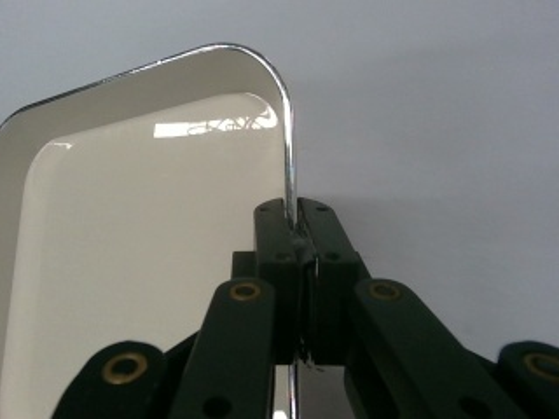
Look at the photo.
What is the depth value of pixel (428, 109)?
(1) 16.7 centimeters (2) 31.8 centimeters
1
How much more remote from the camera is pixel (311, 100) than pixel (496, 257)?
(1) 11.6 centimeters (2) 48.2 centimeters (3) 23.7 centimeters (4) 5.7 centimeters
4
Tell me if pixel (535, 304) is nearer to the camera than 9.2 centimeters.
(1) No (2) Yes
1
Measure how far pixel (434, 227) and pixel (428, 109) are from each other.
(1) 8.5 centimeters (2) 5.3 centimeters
2
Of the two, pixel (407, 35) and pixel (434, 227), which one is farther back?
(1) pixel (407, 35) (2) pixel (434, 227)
1
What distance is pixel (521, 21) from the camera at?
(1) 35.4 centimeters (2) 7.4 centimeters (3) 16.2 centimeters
3
